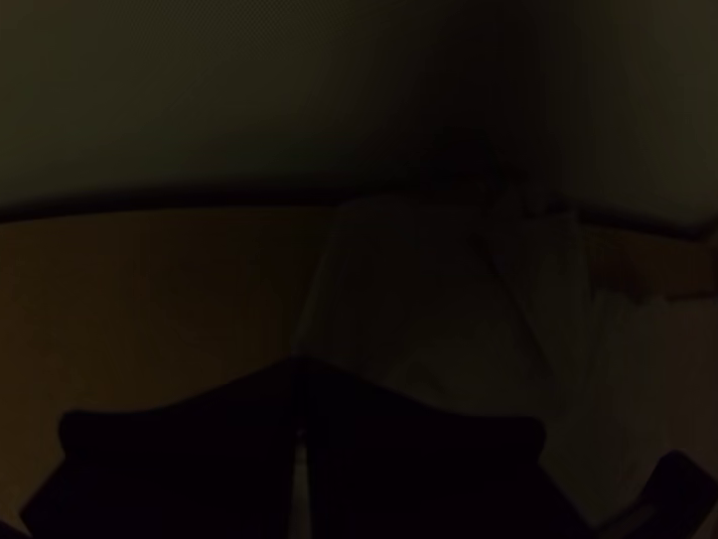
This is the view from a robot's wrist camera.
Depth reading at point (57, 287)? Give it in centimetres. Digits only. 11.1
Looking at this photo, what's the depth of point (32, 146)? Give it in centimetres. Digits only. 10.2
what is distance between point (122, 362) and point (37, 147)
Give it in centimetres. Digits only. 11.4
